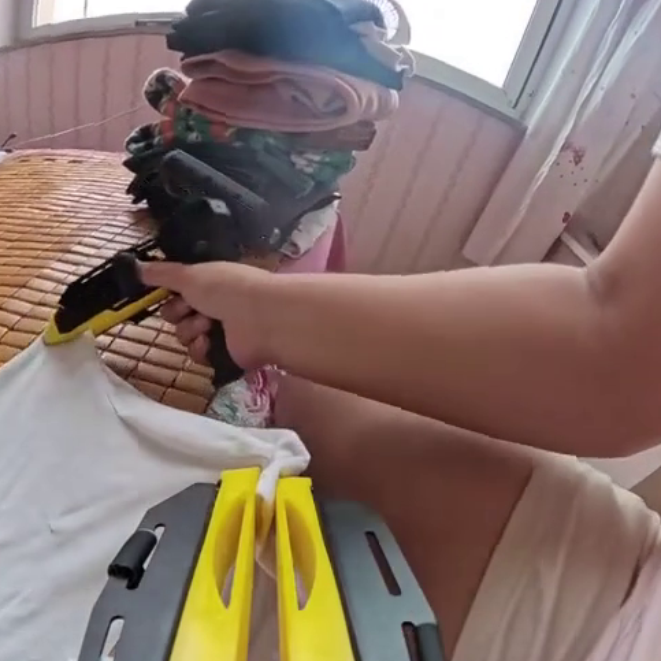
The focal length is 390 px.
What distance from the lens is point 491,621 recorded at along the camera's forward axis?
6.48 inches

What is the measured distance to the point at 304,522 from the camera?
0.089 m

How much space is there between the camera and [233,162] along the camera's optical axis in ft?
1.820

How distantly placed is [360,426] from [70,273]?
0.408 m

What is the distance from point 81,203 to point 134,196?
11.0 cm

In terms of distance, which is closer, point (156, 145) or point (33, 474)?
point (33, 474)

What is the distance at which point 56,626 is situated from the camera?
0.480 feet

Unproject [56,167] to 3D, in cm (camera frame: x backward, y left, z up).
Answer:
(-74.3, 58.8, 43.0)

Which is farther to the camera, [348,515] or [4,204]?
[4,204]

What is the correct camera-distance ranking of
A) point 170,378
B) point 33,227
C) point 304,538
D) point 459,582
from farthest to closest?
point 33,227
point 170,378
point 459,582
point 304,538

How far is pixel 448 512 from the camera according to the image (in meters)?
0.214

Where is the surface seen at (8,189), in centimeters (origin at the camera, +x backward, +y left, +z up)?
(-62.0, 61.8, 35.3)

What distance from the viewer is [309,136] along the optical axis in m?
0.554

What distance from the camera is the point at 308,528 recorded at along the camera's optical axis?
8.6cm

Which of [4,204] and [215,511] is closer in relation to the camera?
[215,511]

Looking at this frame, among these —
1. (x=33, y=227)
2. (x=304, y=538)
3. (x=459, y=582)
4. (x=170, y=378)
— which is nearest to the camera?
(x=304, y=538)

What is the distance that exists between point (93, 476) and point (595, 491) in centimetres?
35.0

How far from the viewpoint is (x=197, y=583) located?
0.064 meters

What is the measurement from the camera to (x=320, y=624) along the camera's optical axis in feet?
0.191

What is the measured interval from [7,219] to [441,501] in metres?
0.742

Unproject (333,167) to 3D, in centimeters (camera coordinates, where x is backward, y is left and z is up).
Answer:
(-65.0, -1.0, 27.7)

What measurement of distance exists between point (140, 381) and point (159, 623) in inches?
11.94

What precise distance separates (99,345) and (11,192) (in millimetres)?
575
